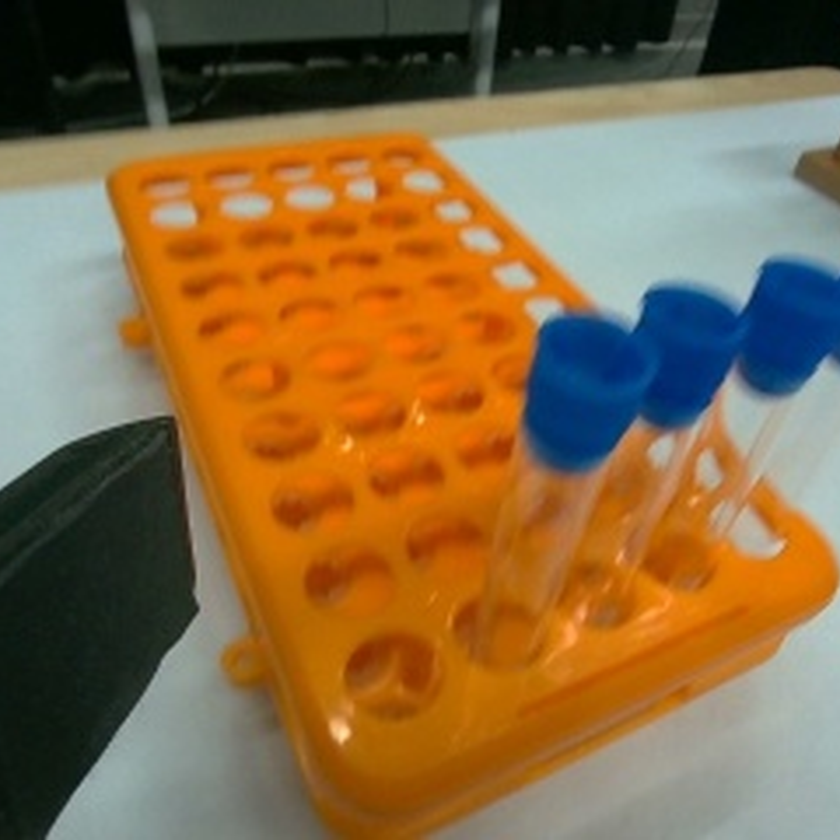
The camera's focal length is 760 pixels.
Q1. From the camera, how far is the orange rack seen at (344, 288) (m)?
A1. 0.231 m

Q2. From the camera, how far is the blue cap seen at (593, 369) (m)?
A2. 0.102 m

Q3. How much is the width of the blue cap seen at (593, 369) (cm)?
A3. 1.4 cm

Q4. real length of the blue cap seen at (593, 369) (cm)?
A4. 2.1 cm

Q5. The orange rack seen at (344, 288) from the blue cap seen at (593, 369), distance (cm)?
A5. 14.4 cm

